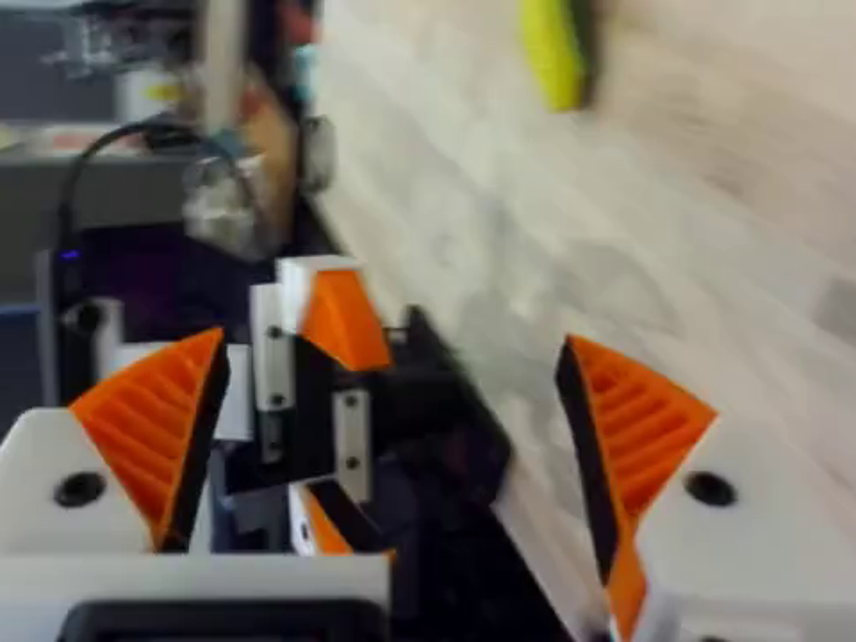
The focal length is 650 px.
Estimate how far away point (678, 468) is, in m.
0.161
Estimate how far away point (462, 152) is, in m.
0.529
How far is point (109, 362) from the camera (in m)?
0.403
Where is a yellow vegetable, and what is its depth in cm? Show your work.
Position in the image: (555, 50)
Edges: (528, 60), (578, 47)
Apparent span = √((578 − 528)² + (60 − 47)²) = 52 px
Physical span ≈ 2.8 cm
Distance from the camera = focal length × physical span ÷ apparent span = 650 × 2.8 ÷ 52 = 35.0 cm
